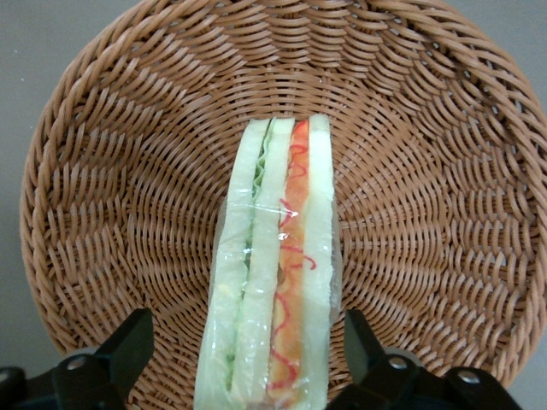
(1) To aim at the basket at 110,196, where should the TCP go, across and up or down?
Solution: Left by 95 mm, up by 51 mm.
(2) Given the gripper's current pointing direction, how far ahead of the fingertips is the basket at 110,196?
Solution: 60 mm.
